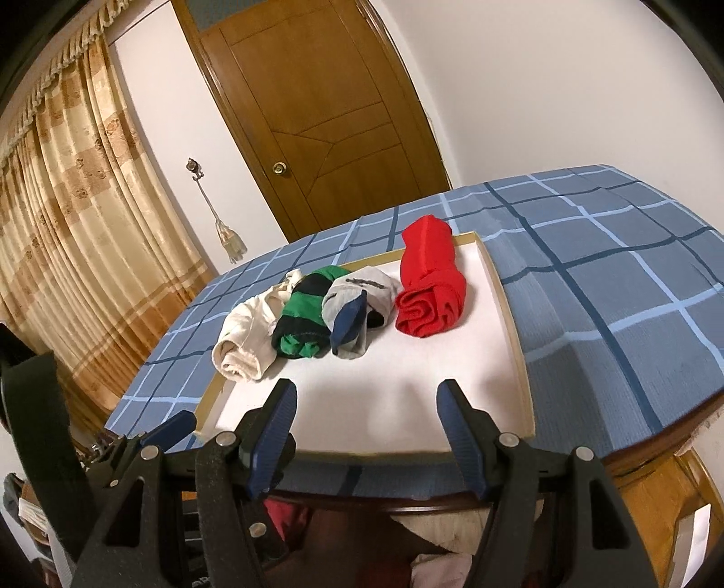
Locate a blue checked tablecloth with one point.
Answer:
(611, 294)

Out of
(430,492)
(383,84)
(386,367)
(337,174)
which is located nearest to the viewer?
(430,492)

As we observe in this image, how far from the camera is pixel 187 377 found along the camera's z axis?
32.2cm

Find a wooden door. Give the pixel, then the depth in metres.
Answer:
(326, 113), 0.897 metres

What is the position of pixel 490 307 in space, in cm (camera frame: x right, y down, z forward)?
(10.4, -0.2, 21.4)

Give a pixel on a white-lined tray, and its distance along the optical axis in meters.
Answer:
(521, 362), 0.151 meters

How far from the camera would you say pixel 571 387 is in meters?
0.129

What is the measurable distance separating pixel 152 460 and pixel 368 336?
0.679 ft

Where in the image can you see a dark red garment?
(281, 511)

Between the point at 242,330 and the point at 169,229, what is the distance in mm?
1134

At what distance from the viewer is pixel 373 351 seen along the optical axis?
0.752 ft

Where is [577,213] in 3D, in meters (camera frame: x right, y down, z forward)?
(0.272, -0.124, 0.264)

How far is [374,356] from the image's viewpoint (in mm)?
224

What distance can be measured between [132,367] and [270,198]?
4.143 feet

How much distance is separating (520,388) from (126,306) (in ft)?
5.193

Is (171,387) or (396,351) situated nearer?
(396,351)

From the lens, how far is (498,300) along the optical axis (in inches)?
8.31

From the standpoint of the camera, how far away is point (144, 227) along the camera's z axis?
92.1cm

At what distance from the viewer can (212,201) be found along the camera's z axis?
106.0 cm

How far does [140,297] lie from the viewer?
1058 mm

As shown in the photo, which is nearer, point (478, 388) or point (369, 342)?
point (478, 388)
